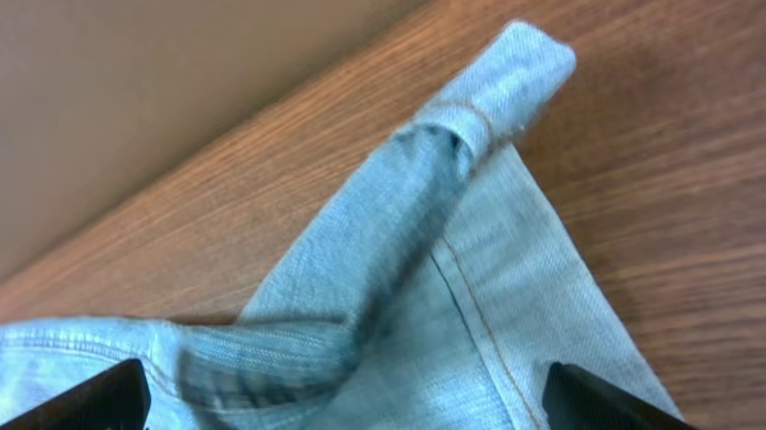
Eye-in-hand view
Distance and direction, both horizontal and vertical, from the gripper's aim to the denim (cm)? right by 2.1 and up by 0.1
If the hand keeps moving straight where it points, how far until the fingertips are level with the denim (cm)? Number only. 3.2
